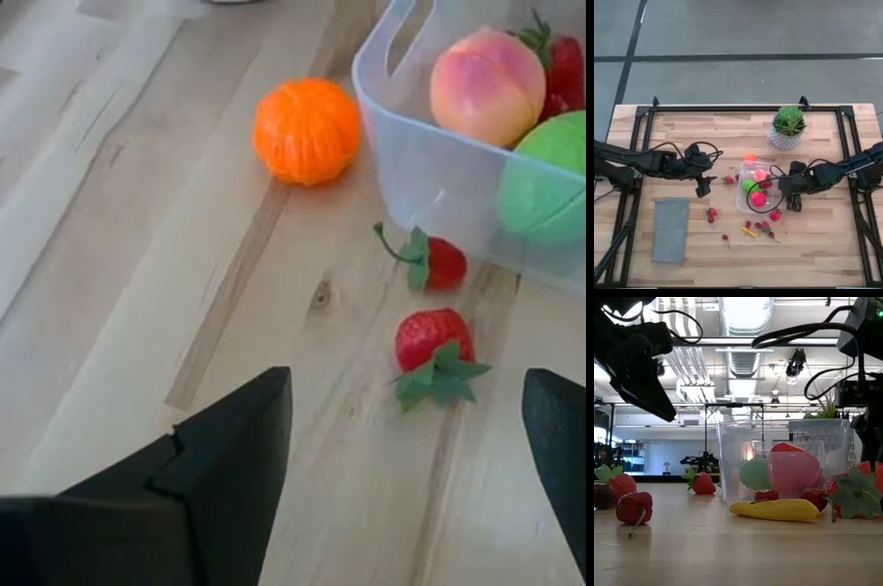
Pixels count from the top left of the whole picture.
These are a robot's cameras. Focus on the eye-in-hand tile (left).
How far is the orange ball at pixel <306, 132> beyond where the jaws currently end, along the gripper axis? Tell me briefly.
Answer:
It's 15.7 cm.
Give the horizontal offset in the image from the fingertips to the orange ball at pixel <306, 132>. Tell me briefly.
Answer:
Something like 3.6 cm to the left.
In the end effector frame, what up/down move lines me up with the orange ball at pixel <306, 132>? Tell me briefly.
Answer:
Approximately 4.5 cm up.
